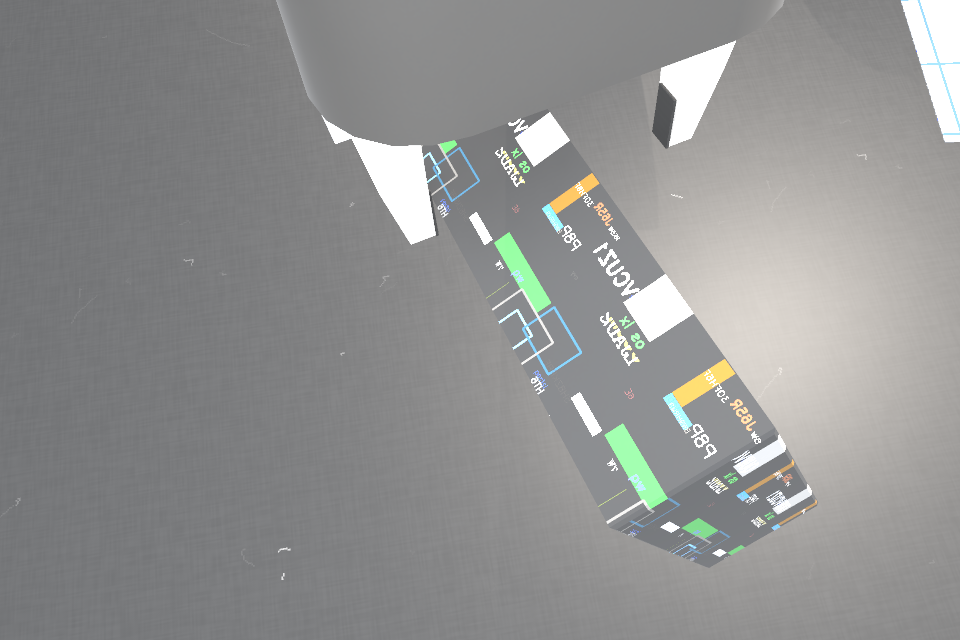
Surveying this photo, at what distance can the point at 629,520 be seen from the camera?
15.1 cm

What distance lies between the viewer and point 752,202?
435mm

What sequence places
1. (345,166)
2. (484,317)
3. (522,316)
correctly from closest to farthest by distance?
(522,316), (484,317), (345,166)

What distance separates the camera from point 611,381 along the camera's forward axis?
162mm

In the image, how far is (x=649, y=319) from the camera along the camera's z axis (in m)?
0.163

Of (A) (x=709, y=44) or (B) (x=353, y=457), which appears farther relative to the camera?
(B) (x=353, y=457)

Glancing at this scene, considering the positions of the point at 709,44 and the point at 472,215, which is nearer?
the point at 709,44

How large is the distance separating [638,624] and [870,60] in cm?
35.3

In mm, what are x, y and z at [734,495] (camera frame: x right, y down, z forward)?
(55, 38, 169)

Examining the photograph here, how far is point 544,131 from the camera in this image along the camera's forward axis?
192mm

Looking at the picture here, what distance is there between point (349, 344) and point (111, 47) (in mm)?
248

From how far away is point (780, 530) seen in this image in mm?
369

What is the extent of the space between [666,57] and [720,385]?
68 mm

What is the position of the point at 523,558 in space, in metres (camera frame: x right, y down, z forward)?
(0.020, 0.110, 0.365)

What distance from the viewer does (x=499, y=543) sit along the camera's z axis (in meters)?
0.368

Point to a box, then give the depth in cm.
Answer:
[613,347], 16.4 cm

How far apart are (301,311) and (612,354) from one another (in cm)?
27.6

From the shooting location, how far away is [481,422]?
0.389 m
